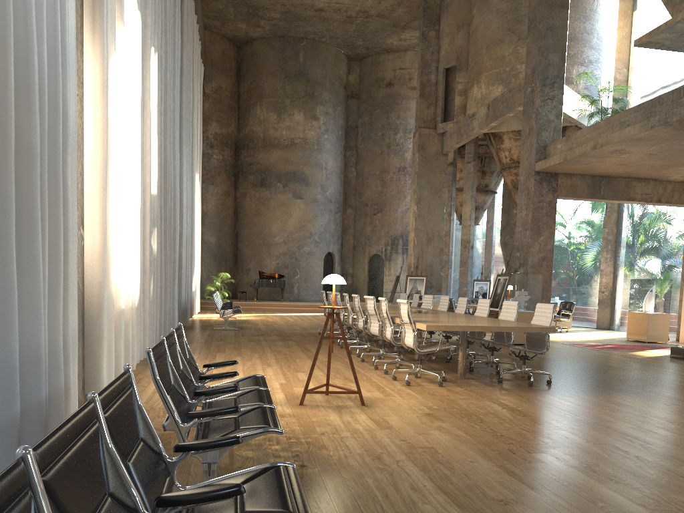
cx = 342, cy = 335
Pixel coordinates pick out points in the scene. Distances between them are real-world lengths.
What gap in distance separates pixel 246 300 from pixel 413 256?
9.03 m

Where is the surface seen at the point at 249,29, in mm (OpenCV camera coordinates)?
(-3836, -12695, 24341)

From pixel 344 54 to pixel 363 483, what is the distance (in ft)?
87.6

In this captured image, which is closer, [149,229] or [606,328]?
[149,229]

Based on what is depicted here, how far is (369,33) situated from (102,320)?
22762mm

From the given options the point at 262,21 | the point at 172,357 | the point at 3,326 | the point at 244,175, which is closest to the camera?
the point at 3,326

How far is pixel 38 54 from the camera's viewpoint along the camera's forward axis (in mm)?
3537

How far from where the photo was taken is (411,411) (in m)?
5.58

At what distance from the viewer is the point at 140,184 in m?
7.40

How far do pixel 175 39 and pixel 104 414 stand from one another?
11198 millimetres

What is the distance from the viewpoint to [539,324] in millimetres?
7574

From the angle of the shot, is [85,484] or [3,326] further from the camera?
[3,326]

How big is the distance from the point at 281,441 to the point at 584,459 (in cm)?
219

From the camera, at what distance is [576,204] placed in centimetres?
2391

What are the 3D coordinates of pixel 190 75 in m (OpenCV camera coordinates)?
(-3.81, -6.53, 14.70)

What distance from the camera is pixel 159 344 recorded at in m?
3.31

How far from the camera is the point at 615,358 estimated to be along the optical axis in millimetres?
10672

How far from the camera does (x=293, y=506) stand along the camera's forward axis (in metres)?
2.04

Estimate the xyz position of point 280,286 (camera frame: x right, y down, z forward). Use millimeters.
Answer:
(-2567, -2063, 24388)

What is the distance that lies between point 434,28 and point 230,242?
12.3 metres

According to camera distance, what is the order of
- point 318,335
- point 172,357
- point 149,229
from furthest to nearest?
point 318,335 → point 149,229 → point 172,357

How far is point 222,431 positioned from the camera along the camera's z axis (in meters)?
3.24

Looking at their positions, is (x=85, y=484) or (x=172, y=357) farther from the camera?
(x=172, y=357)
